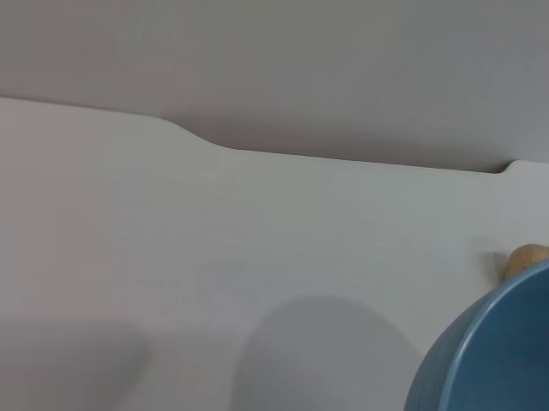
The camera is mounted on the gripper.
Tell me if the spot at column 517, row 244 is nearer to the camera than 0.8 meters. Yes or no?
Yes

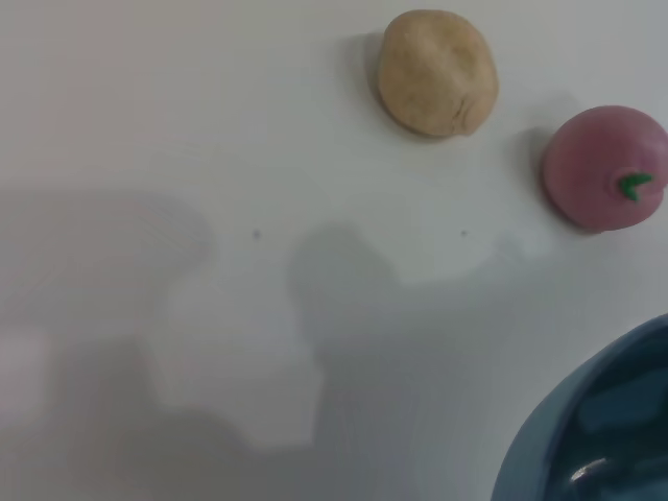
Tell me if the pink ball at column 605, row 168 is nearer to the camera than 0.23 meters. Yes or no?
No

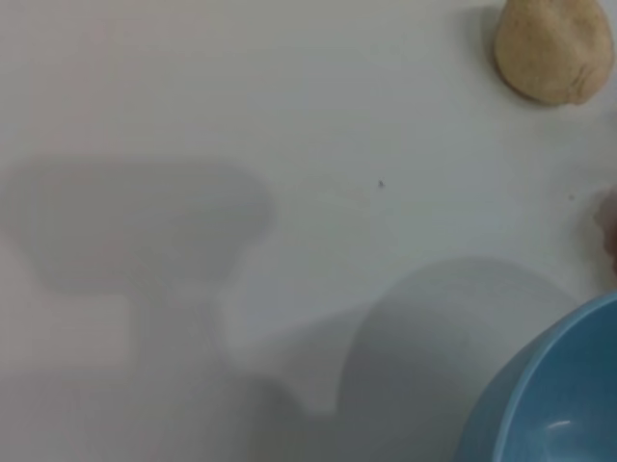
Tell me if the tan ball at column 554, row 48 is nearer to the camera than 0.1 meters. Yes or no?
No

